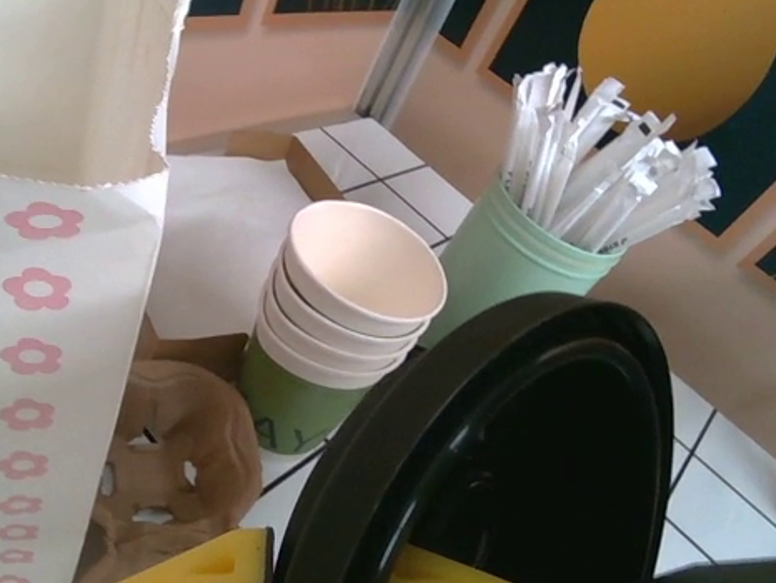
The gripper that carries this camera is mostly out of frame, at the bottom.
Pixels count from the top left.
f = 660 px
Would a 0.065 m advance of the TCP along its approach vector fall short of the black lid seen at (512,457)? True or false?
false
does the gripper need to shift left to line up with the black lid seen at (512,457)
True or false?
false
